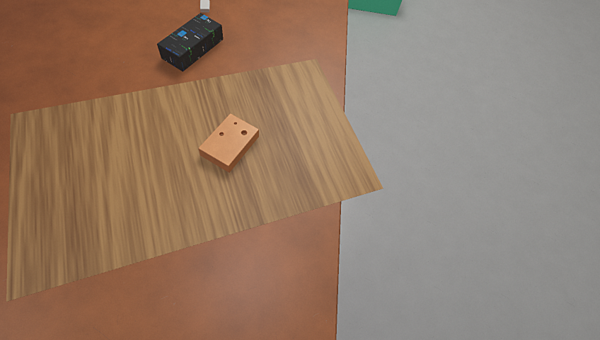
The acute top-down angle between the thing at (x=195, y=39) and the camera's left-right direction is 56°.
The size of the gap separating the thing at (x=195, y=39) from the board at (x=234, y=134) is 0.119 m.
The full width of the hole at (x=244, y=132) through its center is 0.008 m.
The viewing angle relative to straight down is 30°.
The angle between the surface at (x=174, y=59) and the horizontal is 89°.
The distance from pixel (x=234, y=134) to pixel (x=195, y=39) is 0.179 m.
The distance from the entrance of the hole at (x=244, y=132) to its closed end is 0.007 m.
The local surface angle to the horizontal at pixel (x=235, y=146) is 0°.
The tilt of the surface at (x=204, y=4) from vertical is 90°.
